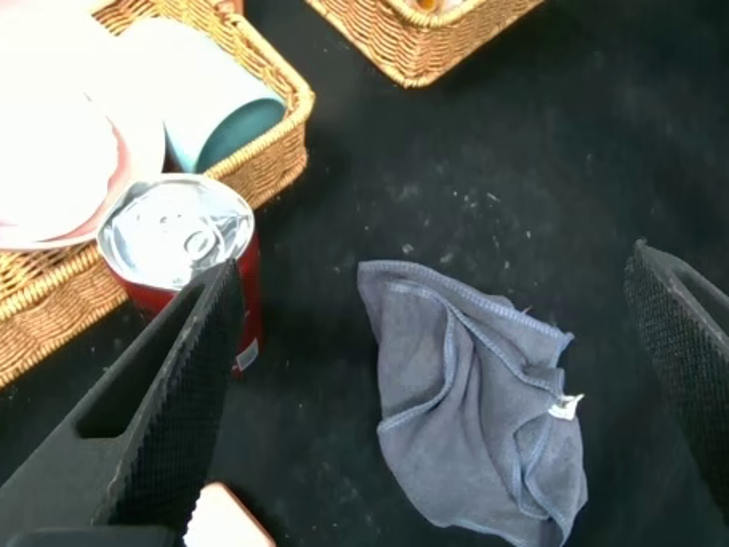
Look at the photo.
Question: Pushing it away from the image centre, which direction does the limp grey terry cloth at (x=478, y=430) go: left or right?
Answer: right

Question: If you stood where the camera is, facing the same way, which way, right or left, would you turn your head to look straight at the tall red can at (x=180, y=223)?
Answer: left

